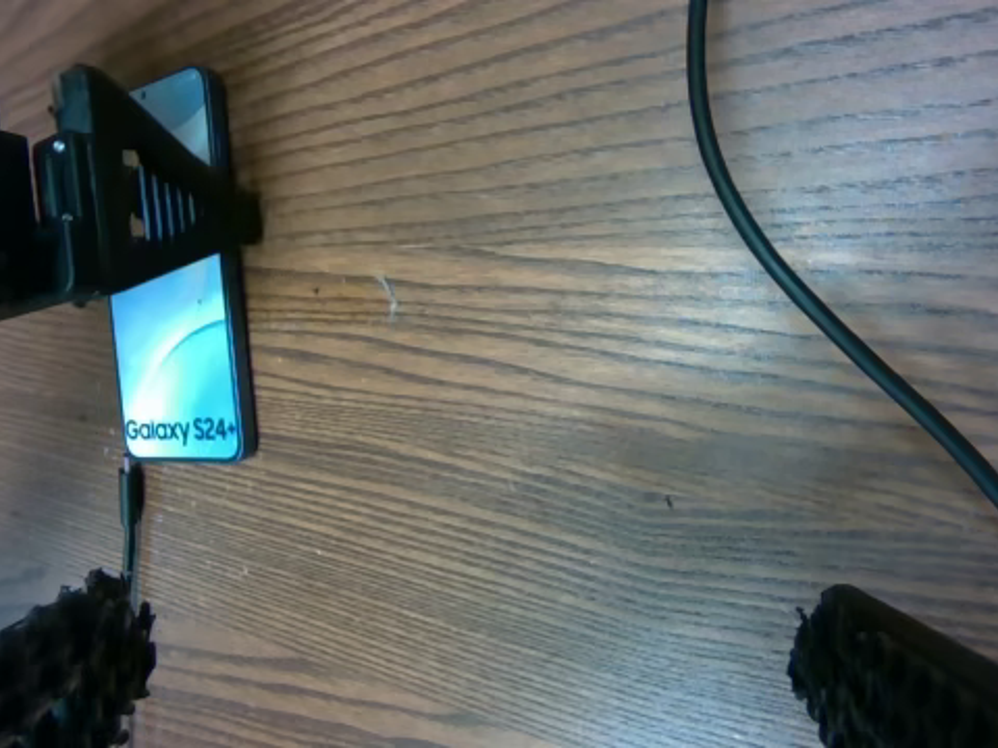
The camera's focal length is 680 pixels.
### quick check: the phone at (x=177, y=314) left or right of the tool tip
From what I can see, left.

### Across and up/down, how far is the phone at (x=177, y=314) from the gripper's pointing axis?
The gripper should go 12.8 cm left and 2.2 cm down.

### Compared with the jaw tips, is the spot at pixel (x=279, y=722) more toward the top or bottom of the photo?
The spot at pixel (x=279, y=722) is nearer the bottom of the photo than the jaw tips.

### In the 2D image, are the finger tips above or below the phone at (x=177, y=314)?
The finger tips appear below the phone at (x=177, y=314) in the 2D image.

